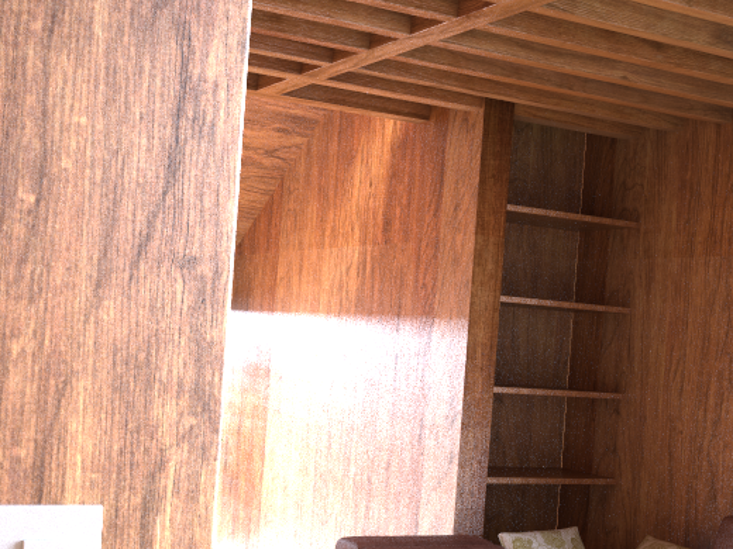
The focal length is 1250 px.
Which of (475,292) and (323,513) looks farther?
(323,513)

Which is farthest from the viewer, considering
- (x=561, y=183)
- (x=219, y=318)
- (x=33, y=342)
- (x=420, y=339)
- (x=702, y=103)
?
(x=561, y=183)

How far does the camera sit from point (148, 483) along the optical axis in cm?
97

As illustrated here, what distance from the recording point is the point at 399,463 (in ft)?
18.0

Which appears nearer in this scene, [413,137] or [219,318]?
[219,318]

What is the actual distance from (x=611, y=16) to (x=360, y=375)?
102 inches

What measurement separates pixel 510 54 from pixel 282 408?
2954mm

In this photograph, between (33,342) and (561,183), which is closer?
(33,342)

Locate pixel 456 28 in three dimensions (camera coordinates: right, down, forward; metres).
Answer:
(0.28, -0.76, 3.92)

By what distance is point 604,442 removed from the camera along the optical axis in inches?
219

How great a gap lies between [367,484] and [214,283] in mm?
4823

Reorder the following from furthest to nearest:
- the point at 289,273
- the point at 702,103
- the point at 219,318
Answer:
the point at 289,273 → the point at 702,103 → the point at 219,318

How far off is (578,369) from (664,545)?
3.90 ft

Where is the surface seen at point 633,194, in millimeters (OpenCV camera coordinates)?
(1182, -350, 5556)

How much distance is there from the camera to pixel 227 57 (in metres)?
1.01

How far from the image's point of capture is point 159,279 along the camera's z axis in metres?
0.98

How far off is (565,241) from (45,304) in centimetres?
504

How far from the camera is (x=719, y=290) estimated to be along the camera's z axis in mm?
5021

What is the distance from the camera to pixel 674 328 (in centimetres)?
523

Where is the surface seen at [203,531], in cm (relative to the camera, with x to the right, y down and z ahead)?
(-13, 21, 99)

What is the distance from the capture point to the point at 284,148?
21.9 ft

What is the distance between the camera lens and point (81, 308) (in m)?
0.95

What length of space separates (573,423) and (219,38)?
4965mm
